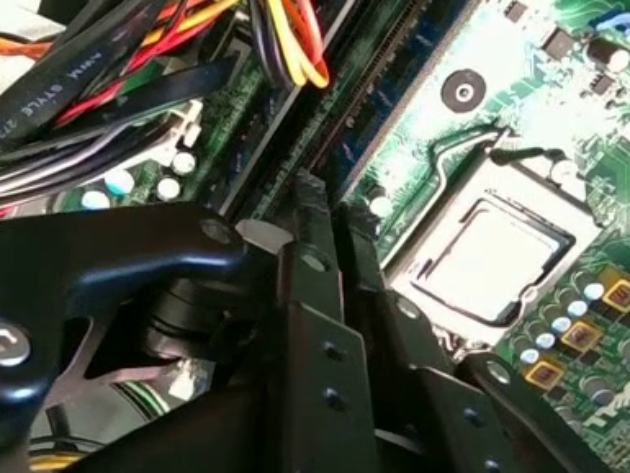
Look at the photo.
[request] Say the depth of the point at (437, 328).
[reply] 21.1 cm
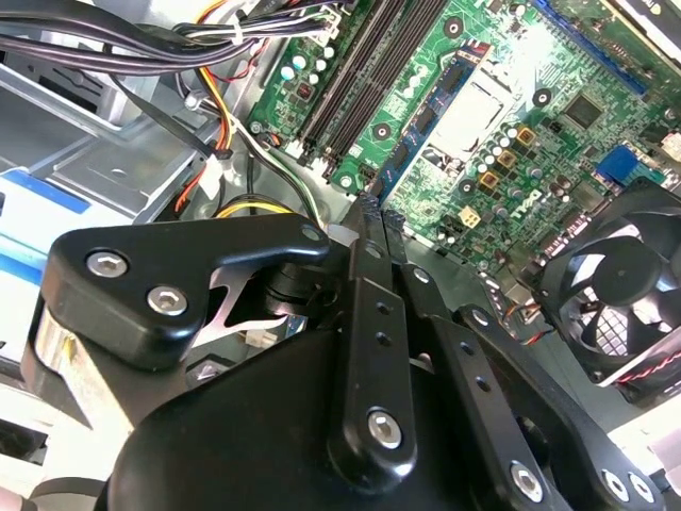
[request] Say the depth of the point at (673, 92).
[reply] 22.4 cm
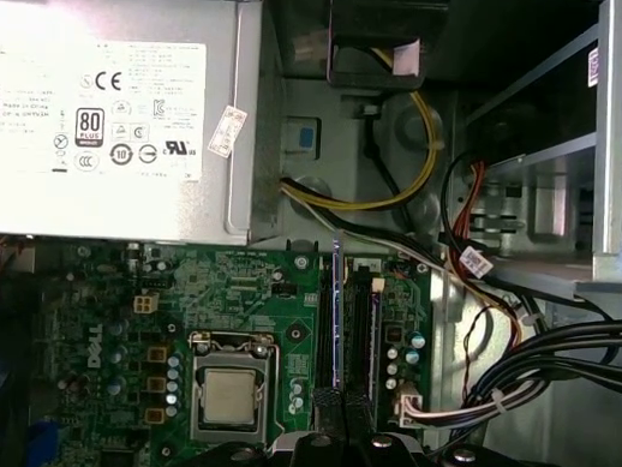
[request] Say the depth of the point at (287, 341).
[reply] 28.8 cm
